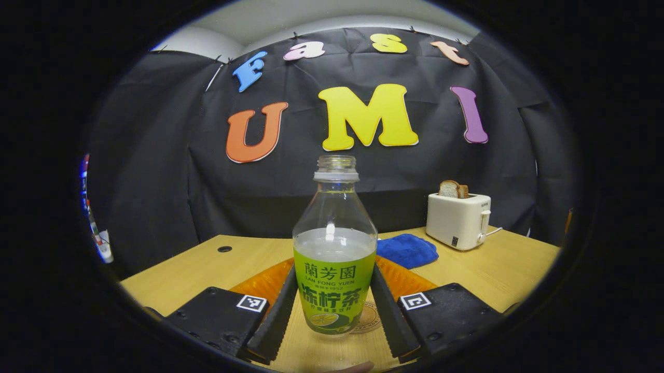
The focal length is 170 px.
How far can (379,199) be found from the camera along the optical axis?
511mm

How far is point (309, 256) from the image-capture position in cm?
9.4

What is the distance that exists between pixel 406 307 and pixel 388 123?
0.573m

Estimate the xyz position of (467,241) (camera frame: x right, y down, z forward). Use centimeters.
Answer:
(32.4, 14.0, 27.9)

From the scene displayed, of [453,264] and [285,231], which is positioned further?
[285,231]

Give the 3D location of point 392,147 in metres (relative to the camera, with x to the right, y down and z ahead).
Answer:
(0.201, -0.158, 0.504)

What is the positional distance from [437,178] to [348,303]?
1.791 feet

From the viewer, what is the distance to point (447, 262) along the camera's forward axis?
0.262 metres

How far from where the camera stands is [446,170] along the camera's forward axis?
19.07 inches

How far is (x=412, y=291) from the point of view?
73 mm

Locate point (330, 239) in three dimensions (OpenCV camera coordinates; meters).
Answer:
(-0.001, 0.033, 0.095)

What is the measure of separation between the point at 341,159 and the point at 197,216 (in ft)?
2.675

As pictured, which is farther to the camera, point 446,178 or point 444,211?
point 446,178

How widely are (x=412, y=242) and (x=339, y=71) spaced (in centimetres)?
74.3

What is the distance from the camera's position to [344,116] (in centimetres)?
51.7

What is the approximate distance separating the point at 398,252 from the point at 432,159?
374 millimetres

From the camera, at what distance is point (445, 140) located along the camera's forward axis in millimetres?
475

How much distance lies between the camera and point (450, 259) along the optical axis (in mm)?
274

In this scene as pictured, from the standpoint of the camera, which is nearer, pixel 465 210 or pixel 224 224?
pixel 465 210

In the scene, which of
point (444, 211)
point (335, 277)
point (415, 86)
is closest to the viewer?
point (335, 277)

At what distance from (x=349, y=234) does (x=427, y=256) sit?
0.309 metres

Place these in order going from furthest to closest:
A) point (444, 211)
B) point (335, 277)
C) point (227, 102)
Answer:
1. point (227, 102)
2. point (444, 211)
3. point (335, 277)

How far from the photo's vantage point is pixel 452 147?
47.5cm
